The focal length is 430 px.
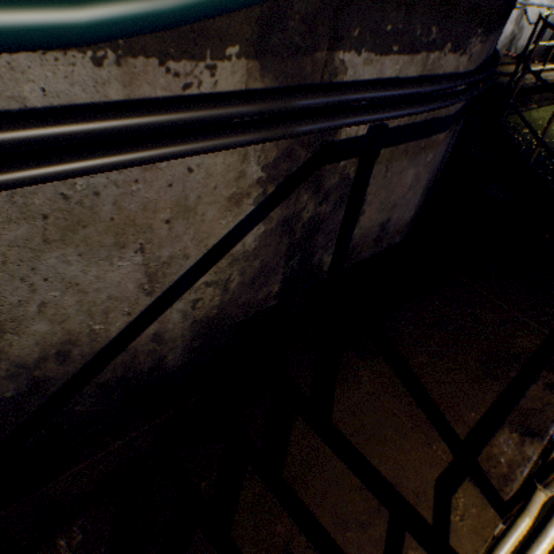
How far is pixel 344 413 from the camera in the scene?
6.22 feet

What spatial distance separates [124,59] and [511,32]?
11266 mm

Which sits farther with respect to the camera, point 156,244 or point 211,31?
point 156,244

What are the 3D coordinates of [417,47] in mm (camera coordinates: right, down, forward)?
(627, -1018, 1832)

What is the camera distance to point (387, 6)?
156 cm

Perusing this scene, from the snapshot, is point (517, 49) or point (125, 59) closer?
point (125, 59)

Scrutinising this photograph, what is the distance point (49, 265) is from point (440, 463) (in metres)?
1.64

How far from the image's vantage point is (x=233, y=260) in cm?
191

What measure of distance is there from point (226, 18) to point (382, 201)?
150cm

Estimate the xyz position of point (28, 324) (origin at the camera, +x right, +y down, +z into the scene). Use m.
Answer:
(-0.77, 0.15, 1.44)

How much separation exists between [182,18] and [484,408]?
1998 millimetres

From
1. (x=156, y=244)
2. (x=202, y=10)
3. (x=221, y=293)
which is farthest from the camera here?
(x=221, y=293)

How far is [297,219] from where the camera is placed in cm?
204

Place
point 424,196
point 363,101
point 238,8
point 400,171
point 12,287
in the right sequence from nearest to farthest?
point 238,8 → point 12,287 → point 363,101 → point 400,171 → point 424,196

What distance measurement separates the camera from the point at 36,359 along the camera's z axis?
155 cm

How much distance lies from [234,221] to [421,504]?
4.35 feet

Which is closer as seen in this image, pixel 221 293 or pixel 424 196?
pixel 221 293

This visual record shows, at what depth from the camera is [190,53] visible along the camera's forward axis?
1.22 metres

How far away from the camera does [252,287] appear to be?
6.97ft

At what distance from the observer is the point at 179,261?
1.70 metres

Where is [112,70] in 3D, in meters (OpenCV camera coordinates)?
(-0.41, -0.52, 1.12)

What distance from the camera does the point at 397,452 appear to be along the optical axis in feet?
5.84

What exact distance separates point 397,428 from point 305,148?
1.27 m
